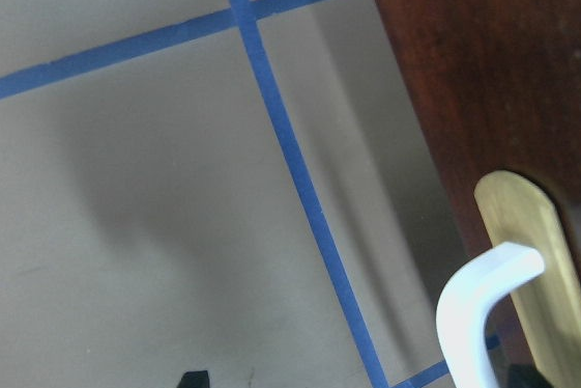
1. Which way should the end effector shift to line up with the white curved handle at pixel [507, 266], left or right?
right
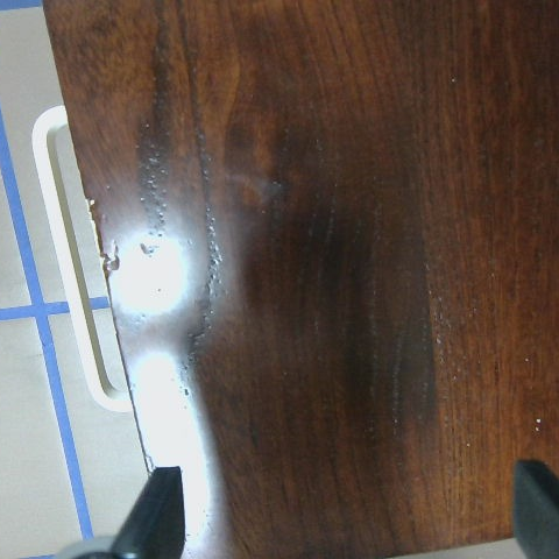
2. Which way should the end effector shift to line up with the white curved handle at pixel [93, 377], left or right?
left
